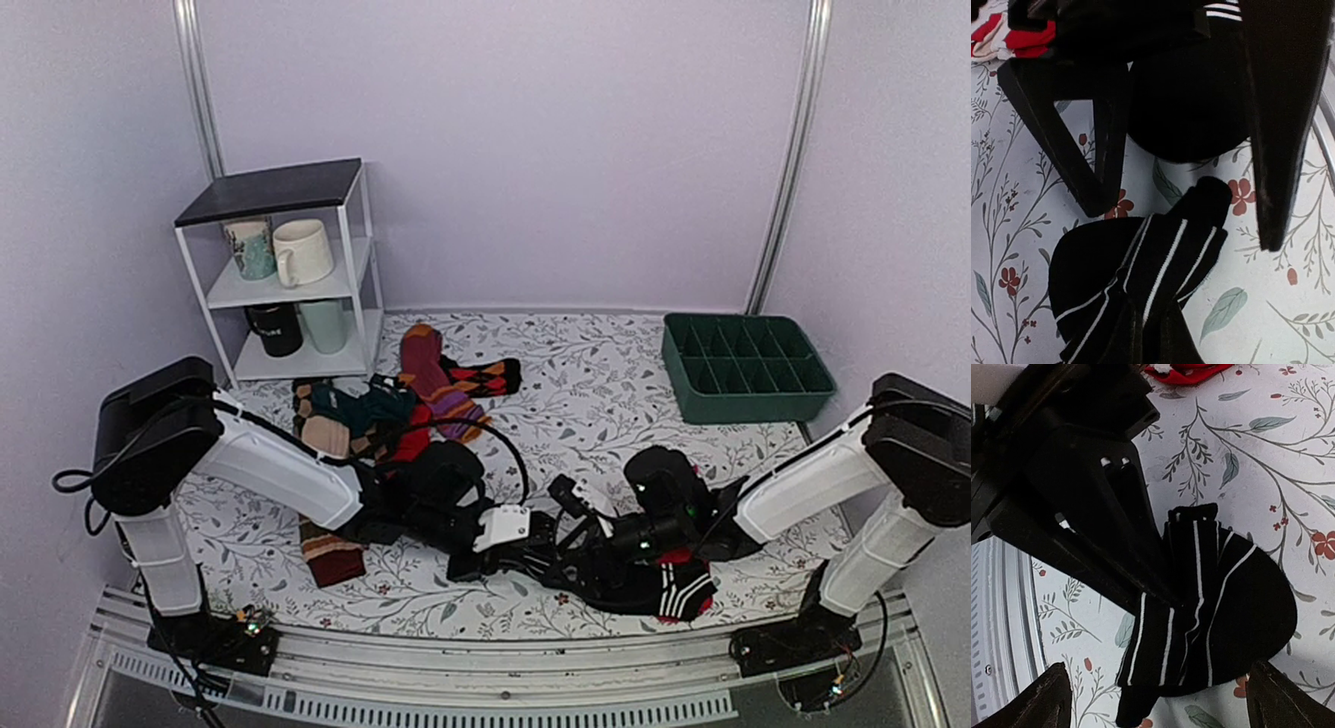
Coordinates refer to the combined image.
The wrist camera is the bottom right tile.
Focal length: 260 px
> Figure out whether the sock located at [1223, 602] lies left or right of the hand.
right
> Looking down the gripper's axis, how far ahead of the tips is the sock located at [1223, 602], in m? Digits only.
0.029
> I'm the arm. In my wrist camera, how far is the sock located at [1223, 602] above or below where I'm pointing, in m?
up 0.014
